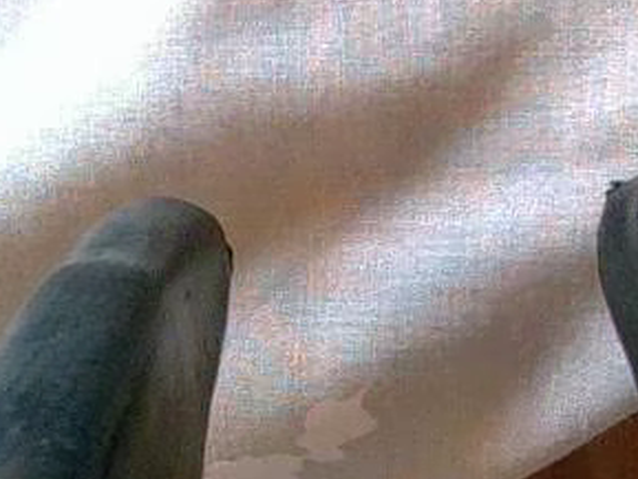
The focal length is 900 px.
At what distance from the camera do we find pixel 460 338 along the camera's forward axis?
0.146m

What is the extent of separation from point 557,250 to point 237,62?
0.056 metres

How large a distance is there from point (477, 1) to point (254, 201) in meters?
0.045

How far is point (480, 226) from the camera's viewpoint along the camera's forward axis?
139 millimetres

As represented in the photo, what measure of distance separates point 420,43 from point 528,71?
0.056 feet

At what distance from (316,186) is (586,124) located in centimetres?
4.2

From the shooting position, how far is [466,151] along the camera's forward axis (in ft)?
0.450

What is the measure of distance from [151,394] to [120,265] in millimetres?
14

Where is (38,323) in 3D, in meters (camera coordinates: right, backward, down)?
(-0.021, -0.069, 0.007)

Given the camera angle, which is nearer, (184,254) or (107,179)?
(184,254)

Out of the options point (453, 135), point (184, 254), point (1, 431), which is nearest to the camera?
point (1, 431)

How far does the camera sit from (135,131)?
0.445 feet

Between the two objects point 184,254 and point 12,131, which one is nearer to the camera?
point 184,254

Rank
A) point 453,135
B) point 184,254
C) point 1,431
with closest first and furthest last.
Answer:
point 1,431 → point 184,254 → point 453,135

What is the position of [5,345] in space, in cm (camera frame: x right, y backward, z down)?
(-2.3, -6.8, 0.8)

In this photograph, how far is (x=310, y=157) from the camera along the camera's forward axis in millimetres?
138

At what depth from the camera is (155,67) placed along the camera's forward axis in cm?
13.5

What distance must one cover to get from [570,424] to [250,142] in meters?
0.075

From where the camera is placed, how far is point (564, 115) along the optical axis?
133 mm

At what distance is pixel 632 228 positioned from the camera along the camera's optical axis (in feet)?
0.300

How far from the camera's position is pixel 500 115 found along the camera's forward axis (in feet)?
0.443

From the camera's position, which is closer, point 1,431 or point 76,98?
point 1,431

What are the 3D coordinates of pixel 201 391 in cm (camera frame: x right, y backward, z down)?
(-1.2, -8.8, 1.5)
